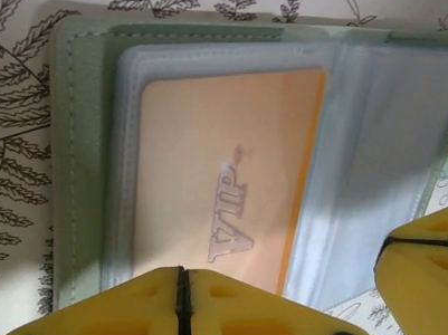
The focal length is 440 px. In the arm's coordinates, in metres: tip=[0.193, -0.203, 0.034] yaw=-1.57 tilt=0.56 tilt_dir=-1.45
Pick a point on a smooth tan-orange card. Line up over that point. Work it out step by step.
Smooth tan-orange card: at (228, 140)
Spot straight below the gripper: (147, 248)
Error right in the picture ≈ 0.024 m
Error up in the picture ≈ 0.023 m
Picture right, in the arm's axes = (cos(yaw), sin(yaw)) = (cos(-1.57), sin(-1.57)) = (0.001, -1.000)
Picture up, in the arm's axes = (-sin(yaw), cos(yaw)) = (1.000, 0.001)
Move = error right × picture right + error up × picture up = 0.024 × (0.001, -1.000) + 0.023 × (1.000, 0.001) = (0.023, -0.024) m
Target = tip + move = (0.193, -0.203) + (0.023, -0.024) = (0.216, -0.227) m
Distance to move = √(0.023² + (-0.024)²) = 0.033 m
Lined up before the move (within 0.02 m)? 0.033 ≥ 0.02, so no
